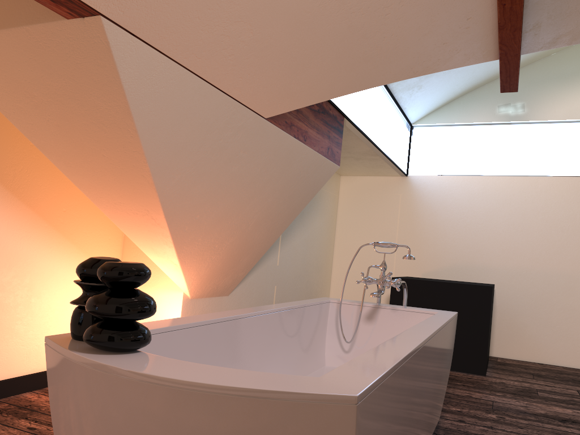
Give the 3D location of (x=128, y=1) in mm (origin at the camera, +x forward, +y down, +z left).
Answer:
(1474, -692, 473)

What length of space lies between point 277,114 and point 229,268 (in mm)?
1336

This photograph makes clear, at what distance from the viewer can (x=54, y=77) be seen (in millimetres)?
1762

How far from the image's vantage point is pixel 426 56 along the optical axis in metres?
2.49

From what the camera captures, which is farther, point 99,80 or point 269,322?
point 269,322

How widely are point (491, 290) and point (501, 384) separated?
772mm

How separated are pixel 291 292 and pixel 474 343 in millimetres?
1736

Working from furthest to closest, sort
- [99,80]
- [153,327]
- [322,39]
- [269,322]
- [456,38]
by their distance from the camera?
[456,38] → [269,322] → [322,39] → [99,80] → [153,327]

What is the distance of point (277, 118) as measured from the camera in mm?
2591

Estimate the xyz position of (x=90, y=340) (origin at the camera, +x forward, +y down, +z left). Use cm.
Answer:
(109, 22, 43)

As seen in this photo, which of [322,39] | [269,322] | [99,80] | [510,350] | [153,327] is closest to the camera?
[153,327]

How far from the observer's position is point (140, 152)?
2.01m

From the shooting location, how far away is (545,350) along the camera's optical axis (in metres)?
5.11

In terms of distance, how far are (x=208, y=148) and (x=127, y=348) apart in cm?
135

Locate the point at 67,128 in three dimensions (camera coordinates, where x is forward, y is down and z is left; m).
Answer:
(2.01, -0.44, 0.89)

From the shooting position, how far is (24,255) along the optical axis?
281cm

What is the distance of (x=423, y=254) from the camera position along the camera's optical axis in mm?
5640

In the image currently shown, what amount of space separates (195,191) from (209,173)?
115 millimetres

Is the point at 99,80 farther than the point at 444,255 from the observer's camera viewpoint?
No

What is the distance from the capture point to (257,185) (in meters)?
2.88

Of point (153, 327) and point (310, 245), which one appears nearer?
point (153, 327)

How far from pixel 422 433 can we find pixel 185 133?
1546 mm

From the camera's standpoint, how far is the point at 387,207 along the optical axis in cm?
585
